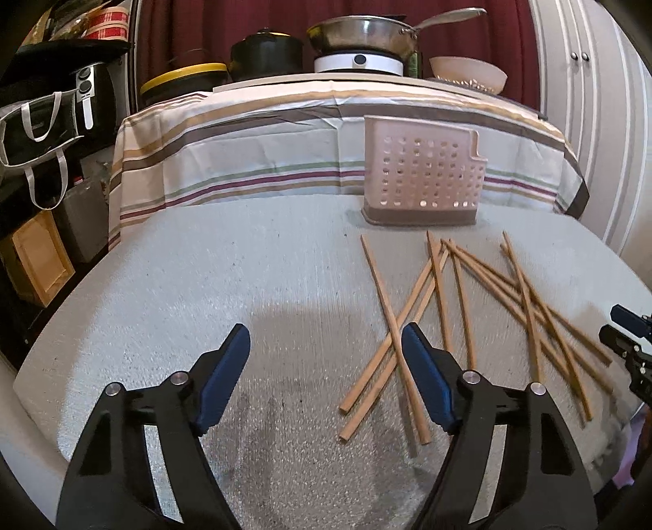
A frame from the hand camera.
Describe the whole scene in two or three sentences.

Loose wooden sticks and a pale pink basket with holes sit on a grey tabletop, with black gripper fingers reaching in from the bottom. Behind it, a surface draped in a striped cloth holds pots, a metal pan and a beige bowl. A dark red curtain hangs at the back, with a pale striped cabinet on the right and dark shelving on the left.

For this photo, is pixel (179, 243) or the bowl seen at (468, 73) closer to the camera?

pixel (179, 243)

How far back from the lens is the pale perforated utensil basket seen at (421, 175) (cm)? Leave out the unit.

30.0

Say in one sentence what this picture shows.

A gripper with blue-padded fingers faces a grey table where thin wooden sticks lie scattered in front of a pale pink perforated basket.

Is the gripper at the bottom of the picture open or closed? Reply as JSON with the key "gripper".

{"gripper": "open"}

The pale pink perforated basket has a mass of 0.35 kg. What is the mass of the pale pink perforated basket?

The basket's mass is 0.35 kg.

